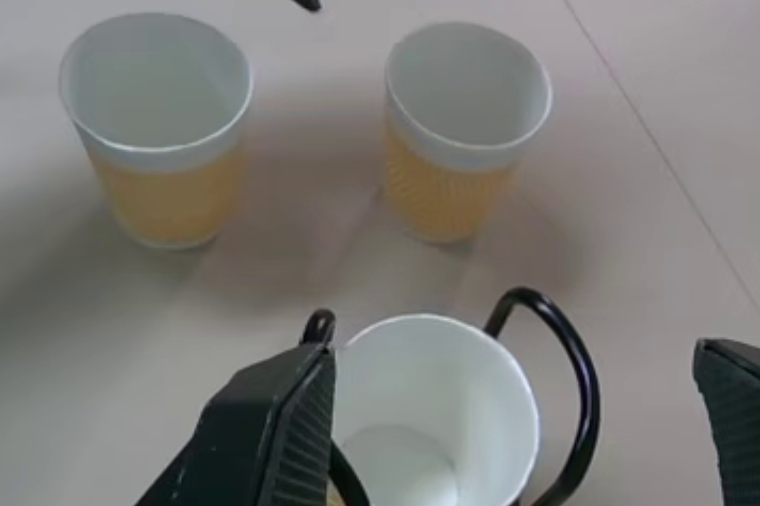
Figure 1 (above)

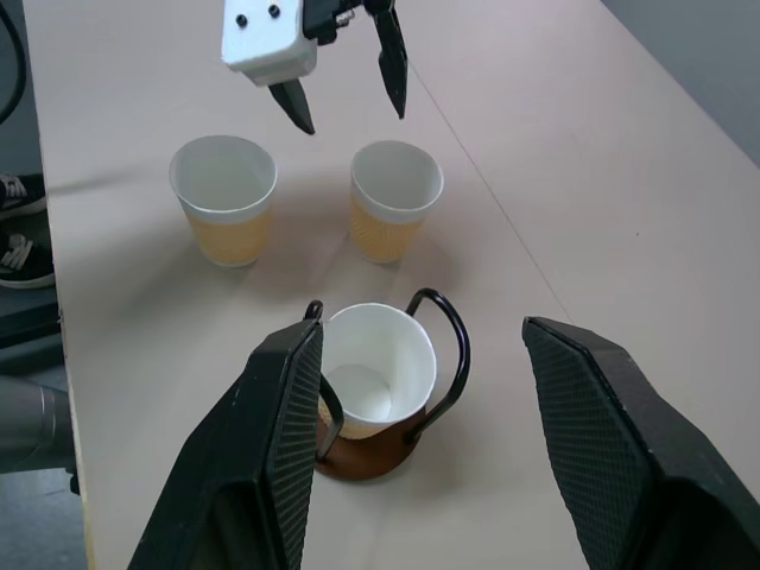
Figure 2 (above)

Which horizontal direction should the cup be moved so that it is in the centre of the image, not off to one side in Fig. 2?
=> Right
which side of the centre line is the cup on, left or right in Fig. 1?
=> Left
